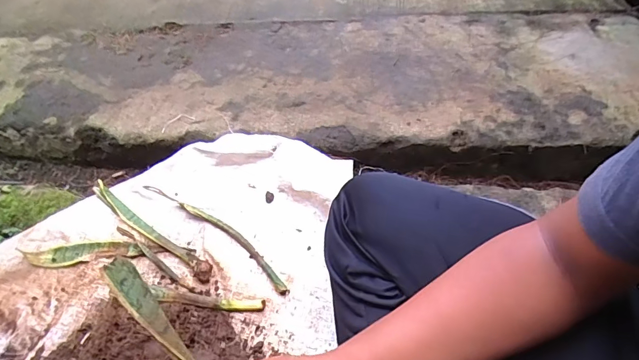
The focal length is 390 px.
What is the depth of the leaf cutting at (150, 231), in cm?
69.7
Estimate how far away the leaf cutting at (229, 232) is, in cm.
68.3
